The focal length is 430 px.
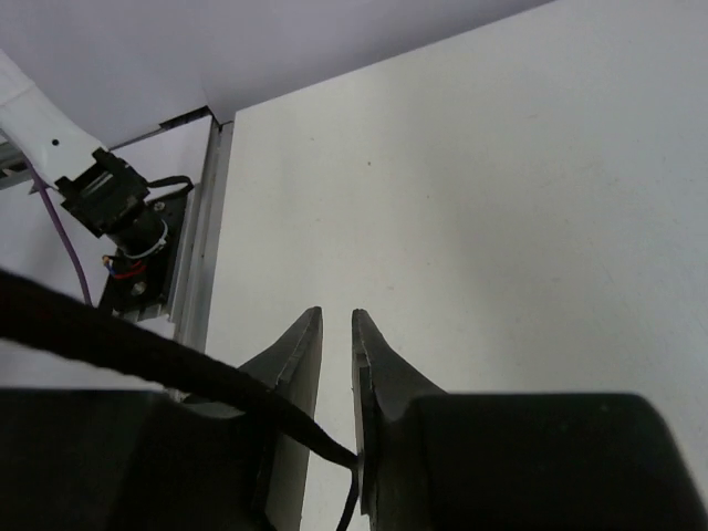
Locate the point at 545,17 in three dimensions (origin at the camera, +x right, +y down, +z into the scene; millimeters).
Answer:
(290, -386, 648)

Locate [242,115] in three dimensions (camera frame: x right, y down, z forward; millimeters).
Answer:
(-189, -266, 732)

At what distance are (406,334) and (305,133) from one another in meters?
0.381

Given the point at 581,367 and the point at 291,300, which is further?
the point at 291,300

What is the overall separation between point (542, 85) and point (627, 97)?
0.102 metres

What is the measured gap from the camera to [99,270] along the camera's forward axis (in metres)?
0.588

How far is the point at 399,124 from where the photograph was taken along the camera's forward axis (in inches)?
23.23

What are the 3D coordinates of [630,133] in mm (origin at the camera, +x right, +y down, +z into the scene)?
(298, -150, 463)

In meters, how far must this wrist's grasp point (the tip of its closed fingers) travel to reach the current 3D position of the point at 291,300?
0.315

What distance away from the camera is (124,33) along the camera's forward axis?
664mm

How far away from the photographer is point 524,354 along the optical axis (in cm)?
35.3

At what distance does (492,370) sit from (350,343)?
5.11 inches

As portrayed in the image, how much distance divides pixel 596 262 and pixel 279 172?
41.1 cm

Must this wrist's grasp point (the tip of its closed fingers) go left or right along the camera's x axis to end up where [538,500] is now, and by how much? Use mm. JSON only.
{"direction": "right", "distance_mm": 19}

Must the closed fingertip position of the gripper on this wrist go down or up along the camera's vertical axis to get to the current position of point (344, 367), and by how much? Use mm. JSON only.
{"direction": "down", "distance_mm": 70}

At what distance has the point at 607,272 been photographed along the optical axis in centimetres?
37.5

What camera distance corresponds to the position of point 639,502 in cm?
3.0

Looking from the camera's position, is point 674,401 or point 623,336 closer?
point 674,401

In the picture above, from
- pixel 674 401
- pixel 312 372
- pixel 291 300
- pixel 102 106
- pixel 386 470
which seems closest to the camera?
pixel 386 470

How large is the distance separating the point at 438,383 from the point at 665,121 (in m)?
0.379

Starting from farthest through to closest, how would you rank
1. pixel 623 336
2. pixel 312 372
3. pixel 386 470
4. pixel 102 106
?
1. pixel 102 106
2. pixel 623 336
3. pixel 312 372
4. pixel 386 470

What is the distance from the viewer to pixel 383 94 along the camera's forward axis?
0.648m

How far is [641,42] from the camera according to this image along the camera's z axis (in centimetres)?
54.8

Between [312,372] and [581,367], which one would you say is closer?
[312,372]

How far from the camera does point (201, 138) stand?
71.9 centimetres

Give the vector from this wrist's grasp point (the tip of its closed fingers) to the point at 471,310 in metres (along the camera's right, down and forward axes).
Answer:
(0.112, 0.018, 0.242)

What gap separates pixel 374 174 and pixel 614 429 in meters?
0.528
